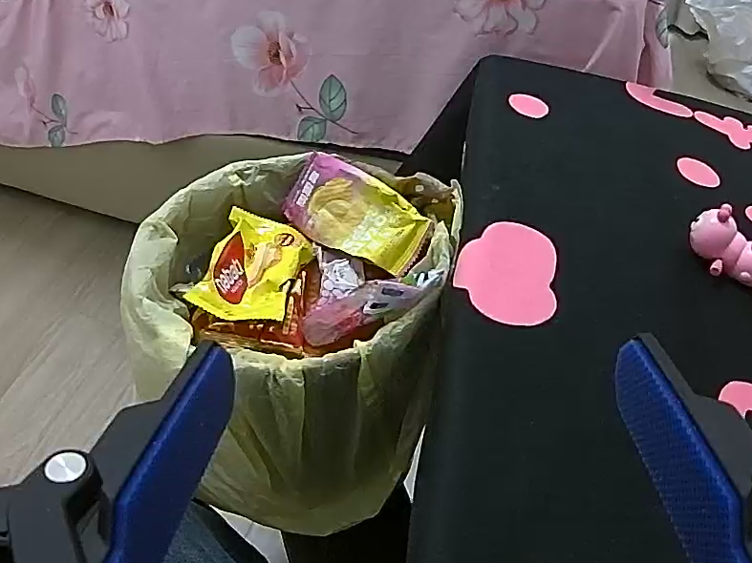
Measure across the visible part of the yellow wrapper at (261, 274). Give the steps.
True span ≈ 5.8 cm
Opposite edges: (213, 252), (290, 288)
Apparent span = √((290 - 213)² + (288 - 252)²) = 85 px
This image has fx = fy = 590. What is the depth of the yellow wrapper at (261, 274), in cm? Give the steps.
Distance from the camera = focal length · true span / apparent span = 590 · 5.8 / 85 = 40.3 cm
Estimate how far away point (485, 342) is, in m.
0.302
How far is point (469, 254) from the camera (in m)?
0.359
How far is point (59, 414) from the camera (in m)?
0.781
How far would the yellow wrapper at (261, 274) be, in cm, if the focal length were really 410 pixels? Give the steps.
Distance from the camera = focal length · true span / apparent span = 410 · 5.8 / 85 = 28.0 cm
